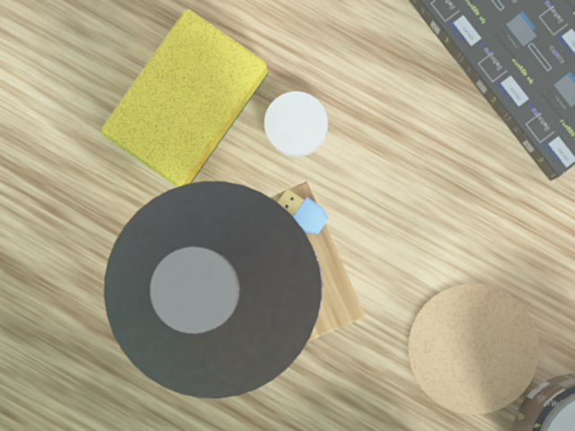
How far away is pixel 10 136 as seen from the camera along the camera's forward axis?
976mm

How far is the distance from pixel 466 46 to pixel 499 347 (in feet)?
0.680

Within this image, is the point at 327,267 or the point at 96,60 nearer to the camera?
the point at 327,267

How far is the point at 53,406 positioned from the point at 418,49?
356 millimetres

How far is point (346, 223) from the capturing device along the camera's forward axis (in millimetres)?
966

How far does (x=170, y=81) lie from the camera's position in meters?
0.937

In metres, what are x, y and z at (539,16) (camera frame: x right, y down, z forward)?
(0.169, -0.134, 0.931)

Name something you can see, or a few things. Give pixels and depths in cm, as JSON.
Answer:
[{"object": "bottle", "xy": [212, 289], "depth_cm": 48.1}, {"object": "coaster", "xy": [473, 348], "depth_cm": 95.5}]

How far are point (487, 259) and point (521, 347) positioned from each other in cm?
6.4

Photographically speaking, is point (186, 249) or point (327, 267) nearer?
point (186, 249)

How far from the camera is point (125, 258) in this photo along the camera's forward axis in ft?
1.788

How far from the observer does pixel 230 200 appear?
1.792ft

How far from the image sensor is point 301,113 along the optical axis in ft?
3.123

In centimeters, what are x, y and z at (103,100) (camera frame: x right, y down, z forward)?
(-12.9, -8.1, 97.6)

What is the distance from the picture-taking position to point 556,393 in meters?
0.876

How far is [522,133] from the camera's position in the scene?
3.062ft

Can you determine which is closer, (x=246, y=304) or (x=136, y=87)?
(x=246, y=304)

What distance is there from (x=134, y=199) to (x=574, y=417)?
33.6 centimetres
